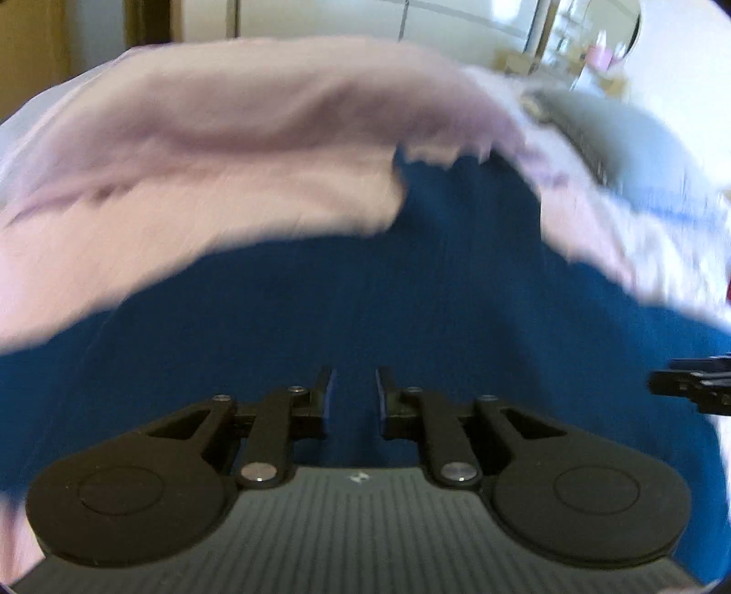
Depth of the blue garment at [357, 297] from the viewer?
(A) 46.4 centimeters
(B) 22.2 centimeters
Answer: (B)
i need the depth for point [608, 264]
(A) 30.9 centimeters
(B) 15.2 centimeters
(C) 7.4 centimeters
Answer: (A)
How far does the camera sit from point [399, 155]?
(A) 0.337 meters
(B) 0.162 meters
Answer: (A)
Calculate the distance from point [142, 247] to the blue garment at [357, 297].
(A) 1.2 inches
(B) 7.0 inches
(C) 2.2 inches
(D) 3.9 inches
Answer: (B)
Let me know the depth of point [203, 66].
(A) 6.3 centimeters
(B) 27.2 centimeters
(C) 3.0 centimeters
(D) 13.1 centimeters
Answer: (B)
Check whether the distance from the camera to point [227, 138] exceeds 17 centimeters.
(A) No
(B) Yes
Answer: (B)
